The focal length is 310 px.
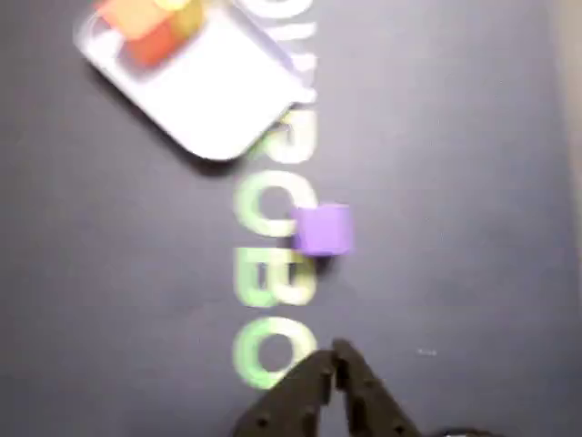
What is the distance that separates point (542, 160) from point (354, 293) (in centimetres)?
13.3

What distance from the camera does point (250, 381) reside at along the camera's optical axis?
6.51 inches

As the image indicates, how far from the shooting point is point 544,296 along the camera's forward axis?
0.176 meters

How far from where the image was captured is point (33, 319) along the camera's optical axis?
0.150 m

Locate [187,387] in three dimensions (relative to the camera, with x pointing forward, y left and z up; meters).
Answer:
(0.160, 0.051, -0.083)

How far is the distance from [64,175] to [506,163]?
0.231 metres

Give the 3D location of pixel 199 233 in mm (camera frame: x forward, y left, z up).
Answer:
(157, 45, -5)

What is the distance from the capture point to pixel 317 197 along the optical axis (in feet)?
0.540

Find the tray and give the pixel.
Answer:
(218, 101)

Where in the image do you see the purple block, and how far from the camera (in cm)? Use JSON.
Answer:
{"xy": [323, 228], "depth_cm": 14.6}

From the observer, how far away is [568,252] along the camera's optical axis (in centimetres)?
17.8

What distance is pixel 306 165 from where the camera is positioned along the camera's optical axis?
0.164 metres

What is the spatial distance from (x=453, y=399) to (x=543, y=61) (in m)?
0.198

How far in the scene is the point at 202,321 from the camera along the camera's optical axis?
160 millimetres

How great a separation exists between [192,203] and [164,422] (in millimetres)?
111

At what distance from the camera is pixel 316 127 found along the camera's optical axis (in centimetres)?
16.4
